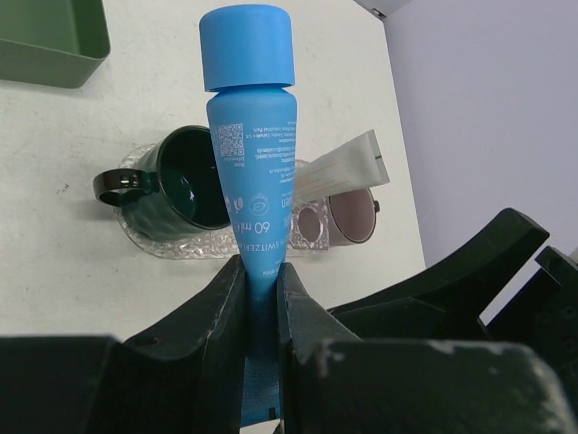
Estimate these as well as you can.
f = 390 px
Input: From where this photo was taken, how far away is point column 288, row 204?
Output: approx. 4.9 inches
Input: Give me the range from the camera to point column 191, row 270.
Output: approx. 15.4 inches
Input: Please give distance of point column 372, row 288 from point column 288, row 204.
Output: approx. 20.4 inches
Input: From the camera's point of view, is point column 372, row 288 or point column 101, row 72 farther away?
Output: point column 372, row 288
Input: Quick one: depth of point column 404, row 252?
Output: approx. 27.8 inches
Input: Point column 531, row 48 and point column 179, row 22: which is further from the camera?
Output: point column 531, row 48
